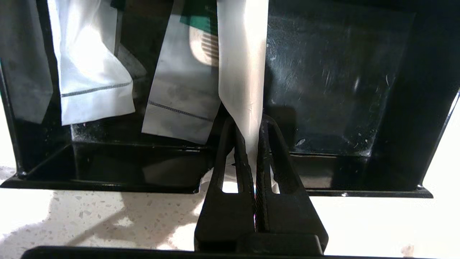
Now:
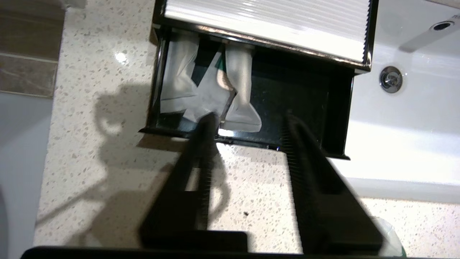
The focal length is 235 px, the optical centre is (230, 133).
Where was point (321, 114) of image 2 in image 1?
[382, 91]
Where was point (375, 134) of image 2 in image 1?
hidden
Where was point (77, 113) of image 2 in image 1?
out of view
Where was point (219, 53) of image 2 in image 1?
out of view
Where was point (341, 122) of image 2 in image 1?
[425, 120]
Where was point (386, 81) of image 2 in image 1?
out of view
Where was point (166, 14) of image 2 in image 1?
out of view
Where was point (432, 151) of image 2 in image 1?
out of view
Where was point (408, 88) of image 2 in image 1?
out of view
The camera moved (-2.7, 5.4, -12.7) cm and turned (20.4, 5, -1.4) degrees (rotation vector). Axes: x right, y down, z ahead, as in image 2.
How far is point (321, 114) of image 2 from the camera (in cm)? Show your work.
Same point in image 1: (382, 91)
Lens distortion: small
With the camera's turn undone = (382, 91) rotated by (-20.4, -5, 1.4) degrees = (355, 179)
Disparity in y = 179 - 114 = 65 px
Pixels from centre = 179 - 133 = 46 px
Depth = (focal length · move down - pixels from centre · move ahead) / disparity = (235 · 5.4 - 46 · (-12.7)) / 65 = (1269 - (-584.2)) / 65 = 1853.2 / 65 = 28.5 cm
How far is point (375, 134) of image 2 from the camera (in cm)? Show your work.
Same point in image 1: hidden, so can't triangulate
Depth ≈ 48.6 cm
